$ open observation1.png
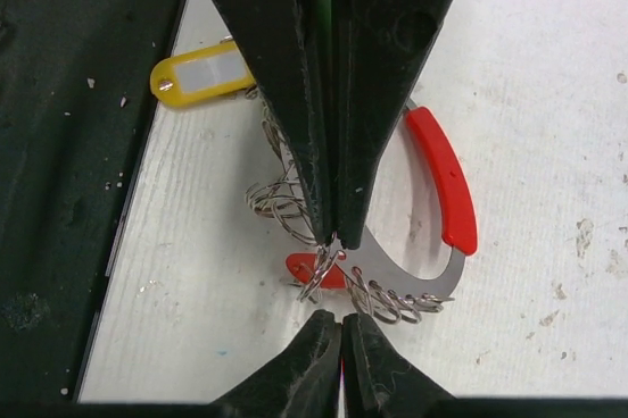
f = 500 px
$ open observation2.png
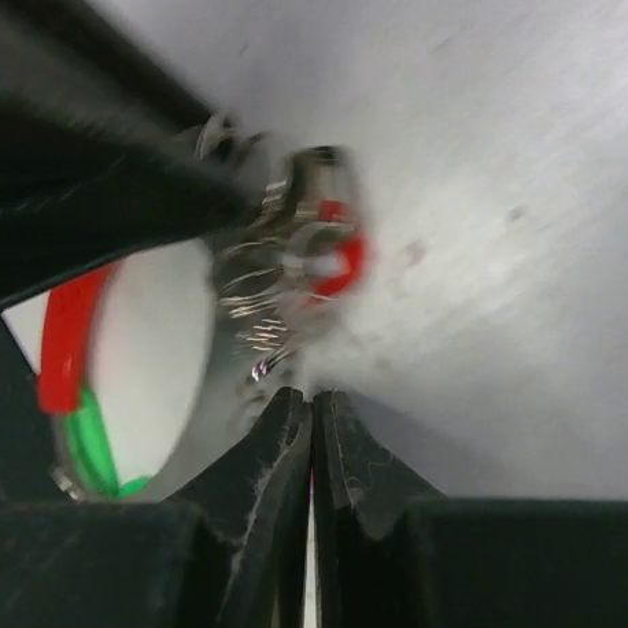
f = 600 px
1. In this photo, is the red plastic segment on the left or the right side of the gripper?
left
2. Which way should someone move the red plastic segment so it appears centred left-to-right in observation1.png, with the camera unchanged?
left
